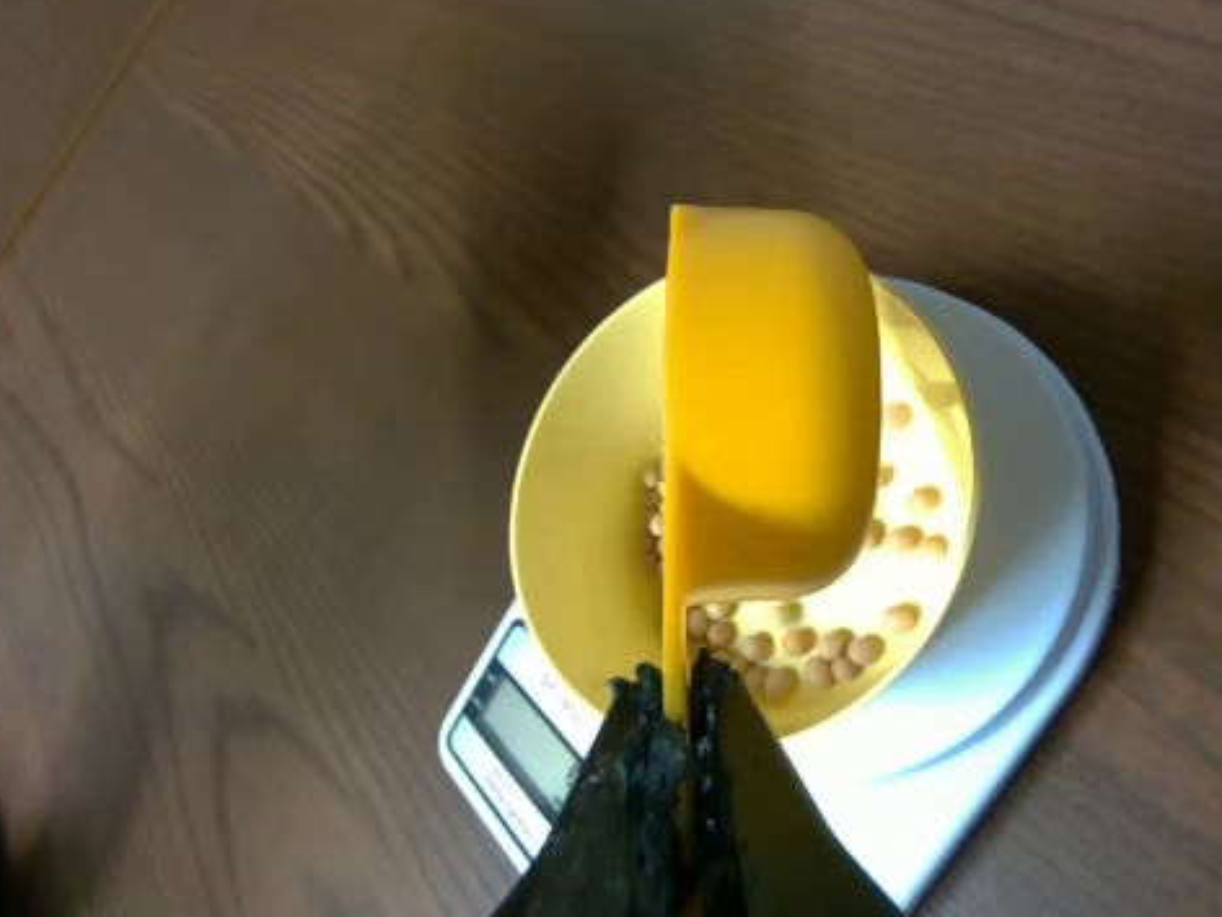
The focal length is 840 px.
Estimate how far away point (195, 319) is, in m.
0.523
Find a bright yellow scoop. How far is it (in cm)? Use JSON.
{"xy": [772, 319], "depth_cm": 10.6}
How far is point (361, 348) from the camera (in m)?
0.425
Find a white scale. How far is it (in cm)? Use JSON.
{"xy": [915, 762], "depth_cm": 20.1}
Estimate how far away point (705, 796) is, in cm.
6.8
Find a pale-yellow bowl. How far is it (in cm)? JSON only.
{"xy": [588, 581], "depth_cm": 22.7}
